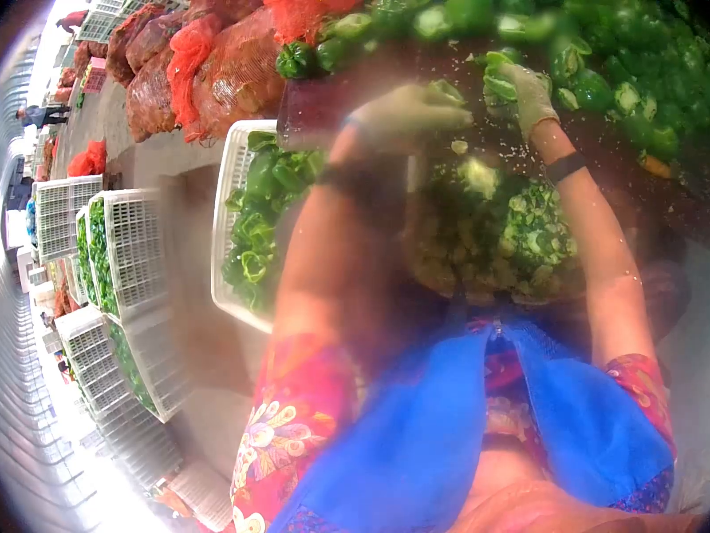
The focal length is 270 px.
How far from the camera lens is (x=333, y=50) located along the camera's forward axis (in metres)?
0.362

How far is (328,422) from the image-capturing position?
0.616ft

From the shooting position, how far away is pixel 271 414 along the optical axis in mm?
189

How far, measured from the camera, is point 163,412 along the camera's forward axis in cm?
81.1

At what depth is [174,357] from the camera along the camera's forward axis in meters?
0.983

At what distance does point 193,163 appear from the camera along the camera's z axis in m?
0.952

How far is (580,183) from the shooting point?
0.230 m

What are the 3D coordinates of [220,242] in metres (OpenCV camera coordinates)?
(-0.371, -0.066, 0.686)

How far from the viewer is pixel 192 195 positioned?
0.999m

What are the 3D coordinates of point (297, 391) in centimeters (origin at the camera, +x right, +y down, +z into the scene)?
(-4.9, 10.3, 20.6)

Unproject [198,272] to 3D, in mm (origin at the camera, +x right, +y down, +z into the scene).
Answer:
(-733, 23, 1127)

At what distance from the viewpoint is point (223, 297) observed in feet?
2.410

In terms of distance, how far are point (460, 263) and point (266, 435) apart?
1.641 ft
